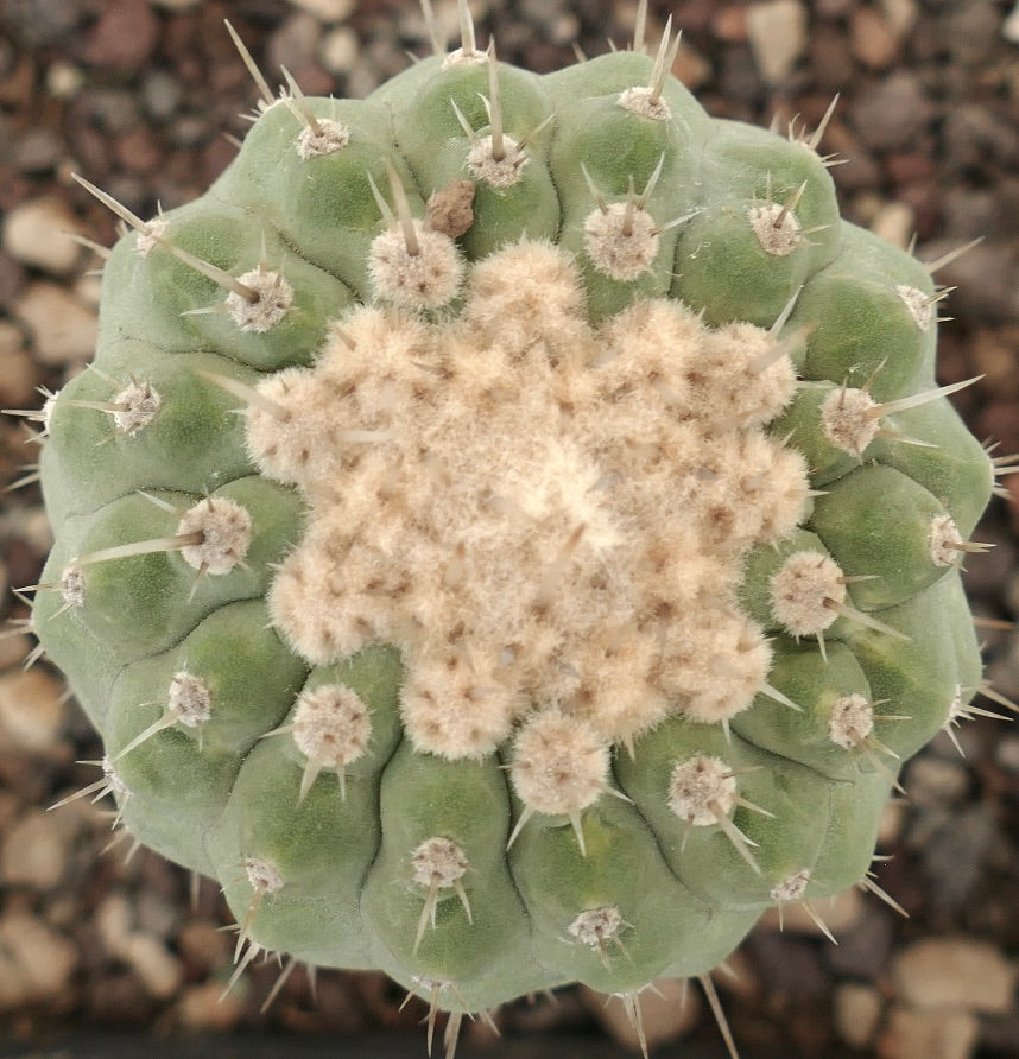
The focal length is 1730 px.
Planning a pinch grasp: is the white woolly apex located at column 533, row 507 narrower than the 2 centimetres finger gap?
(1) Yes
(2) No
(2)
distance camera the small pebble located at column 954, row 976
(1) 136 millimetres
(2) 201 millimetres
(2)
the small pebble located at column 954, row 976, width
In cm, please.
1.4 centimetres
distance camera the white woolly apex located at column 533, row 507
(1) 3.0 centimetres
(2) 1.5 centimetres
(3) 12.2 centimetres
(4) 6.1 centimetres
(3)
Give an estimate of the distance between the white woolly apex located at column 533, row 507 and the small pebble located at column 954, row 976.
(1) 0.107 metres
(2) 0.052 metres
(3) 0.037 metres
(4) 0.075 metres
(1)
